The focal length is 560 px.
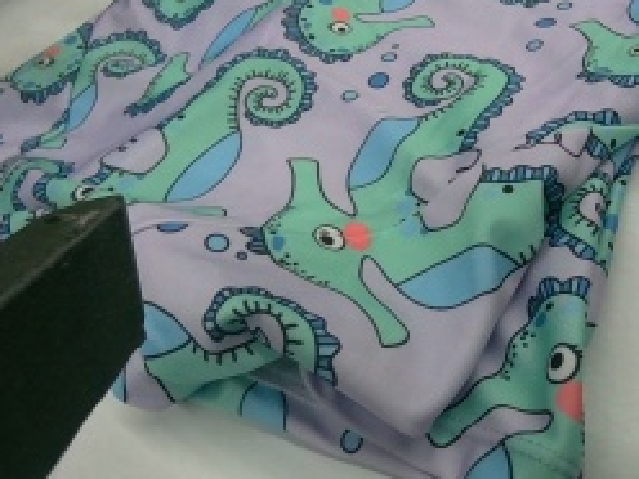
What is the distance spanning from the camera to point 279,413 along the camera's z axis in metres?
0.15

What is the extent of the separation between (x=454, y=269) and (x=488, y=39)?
120mm

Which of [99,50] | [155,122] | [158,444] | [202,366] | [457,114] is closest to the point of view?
[202,366]

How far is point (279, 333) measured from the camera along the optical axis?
0.12 meters

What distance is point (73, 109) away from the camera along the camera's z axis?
26.7cm

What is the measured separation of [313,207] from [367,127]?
36 mm

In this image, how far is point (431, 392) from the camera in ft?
0.41

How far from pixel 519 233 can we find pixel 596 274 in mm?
22

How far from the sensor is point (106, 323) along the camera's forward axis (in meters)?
0.09

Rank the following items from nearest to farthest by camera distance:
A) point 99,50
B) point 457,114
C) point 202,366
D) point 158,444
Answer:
point 202,366, point 158,444, point 457,114, point 99,50

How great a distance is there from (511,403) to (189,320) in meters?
0.08

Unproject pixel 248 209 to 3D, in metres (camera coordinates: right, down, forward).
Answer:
(-0.022, -0.009, 0.178)

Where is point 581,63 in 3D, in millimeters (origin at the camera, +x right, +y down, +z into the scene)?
(91, -61, 184)

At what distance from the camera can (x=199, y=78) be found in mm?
226

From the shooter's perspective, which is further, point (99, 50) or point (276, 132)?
point (99, 50)

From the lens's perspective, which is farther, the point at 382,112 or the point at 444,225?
the point at 382,112

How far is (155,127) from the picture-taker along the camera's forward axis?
209 millimetres

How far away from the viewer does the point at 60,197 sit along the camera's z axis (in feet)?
0.59

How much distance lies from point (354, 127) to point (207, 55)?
11.4 cm

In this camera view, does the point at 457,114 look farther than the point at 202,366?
Yes

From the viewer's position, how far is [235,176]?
7.44 inches

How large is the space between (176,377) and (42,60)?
0.22 meters

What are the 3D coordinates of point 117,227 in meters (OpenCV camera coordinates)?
(-0.030, -0.002, 0.088)
